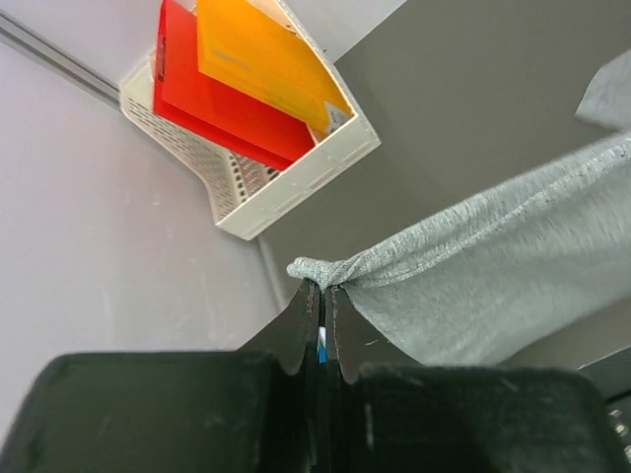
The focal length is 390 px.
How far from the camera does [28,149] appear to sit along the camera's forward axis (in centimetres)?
49.4

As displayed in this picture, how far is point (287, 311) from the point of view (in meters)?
0.105

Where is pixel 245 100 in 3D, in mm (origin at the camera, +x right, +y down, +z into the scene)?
(-119, -217, 607)

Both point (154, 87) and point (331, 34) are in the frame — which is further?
point (331, 34)

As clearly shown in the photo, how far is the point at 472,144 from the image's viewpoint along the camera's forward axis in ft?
1.916

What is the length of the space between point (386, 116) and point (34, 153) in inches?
21.36

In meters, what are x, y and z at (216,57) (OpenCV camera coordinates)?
(-0.136, -0.235, 0.500)

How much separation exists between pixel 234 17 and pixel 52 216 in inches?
15.27

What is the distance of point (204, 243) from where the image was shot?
695 millimetres

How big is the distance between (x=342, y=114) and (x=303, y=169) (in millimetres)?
117

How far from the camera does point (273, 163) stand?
0.649 meters

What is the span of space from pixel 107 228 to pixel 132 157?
183 millimetres

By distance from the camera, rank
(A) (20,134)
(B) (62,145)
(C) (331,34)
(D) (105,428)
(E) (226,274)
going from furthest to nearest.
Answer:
(C) (331,34) > (E) (226,274) > (B) (62,145) > (A) (20,134) > (D) (105,428)

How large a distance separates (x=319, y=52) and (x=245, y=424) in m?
0.713

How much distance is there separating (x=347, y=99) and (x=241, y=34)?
19.1cm

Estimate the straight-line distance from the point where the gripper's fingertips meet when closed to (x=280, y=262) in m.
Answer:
0.578

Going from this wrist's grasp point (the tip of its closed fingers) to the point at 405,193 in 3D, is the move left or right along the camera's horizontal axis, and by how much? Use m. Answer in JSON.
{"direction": "right", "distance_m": 0.136}

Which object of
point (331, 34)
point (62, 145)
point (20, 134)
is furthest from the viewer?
point (331, 34)

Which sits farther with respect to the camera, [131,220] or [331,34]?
[331,34]

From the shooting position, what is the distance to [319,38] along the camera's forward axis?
76.6 centimetres

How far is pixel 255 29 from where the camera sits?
2.004 ft

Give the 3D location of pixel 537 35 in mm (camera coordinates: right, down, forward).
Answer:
(332, -307, 581)

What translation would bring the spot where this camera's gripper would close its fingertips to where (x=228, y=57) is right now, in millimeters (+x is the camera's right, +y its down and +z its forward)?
(-126, -263, 370)

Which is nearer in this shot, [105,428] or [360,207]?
[105,428]

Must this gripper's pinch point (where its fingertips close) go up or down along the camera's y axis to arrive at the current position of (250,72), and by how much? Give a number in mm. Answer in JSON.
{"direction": "up", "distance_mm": 252}

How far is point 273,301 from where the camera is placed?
0.709m

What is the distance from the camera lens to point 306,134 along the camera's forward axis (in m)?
0.682
